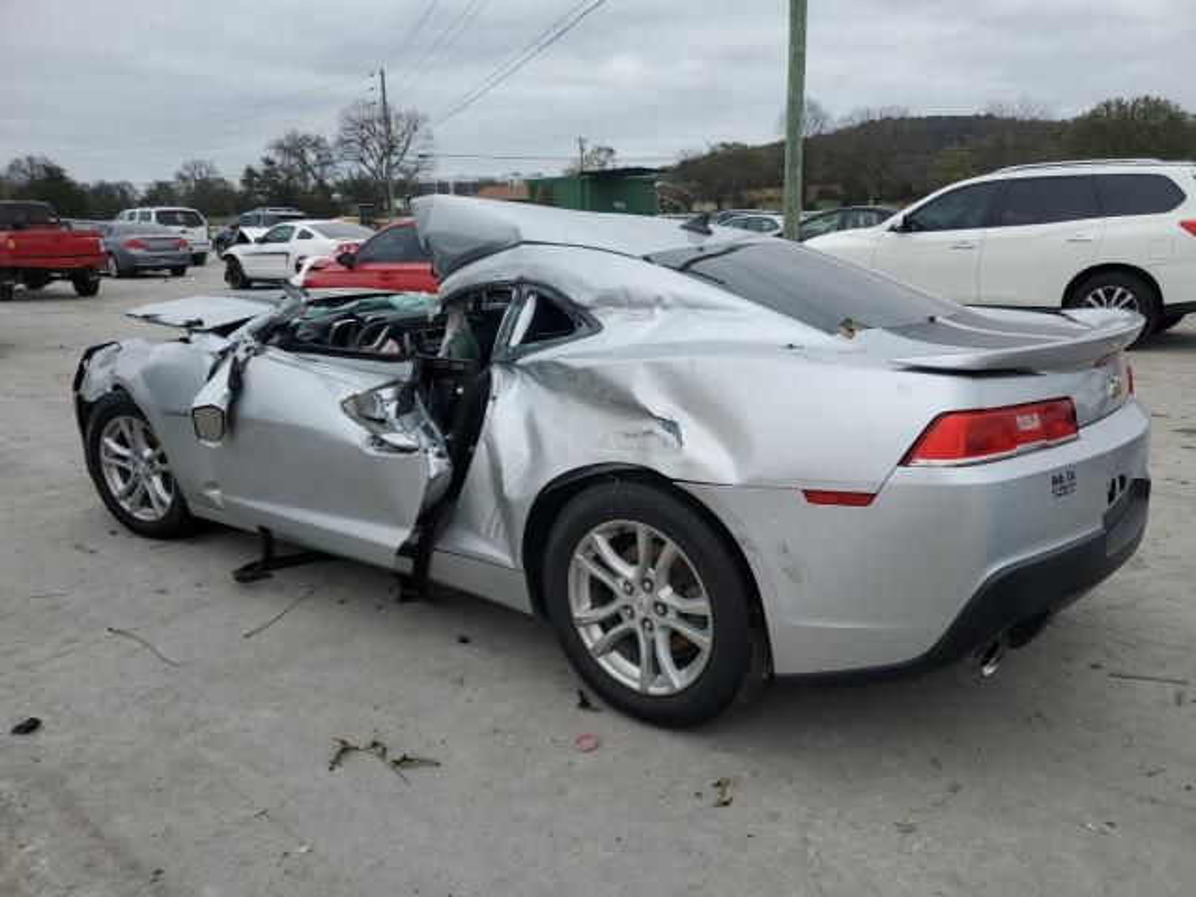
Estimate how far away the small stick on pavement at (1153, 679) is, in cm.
323.2
